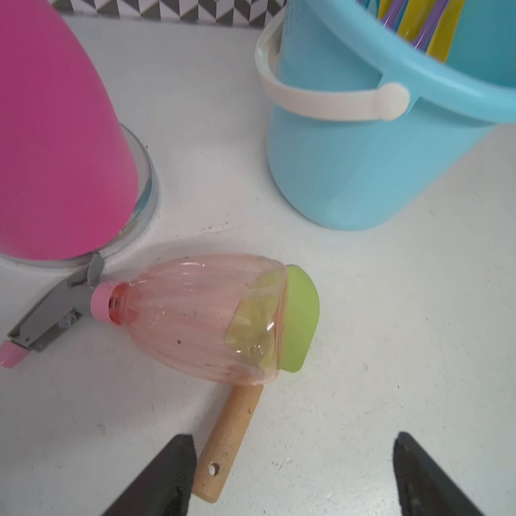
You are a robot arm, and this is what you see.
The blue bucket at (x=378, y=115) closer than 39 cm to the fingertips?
Yes
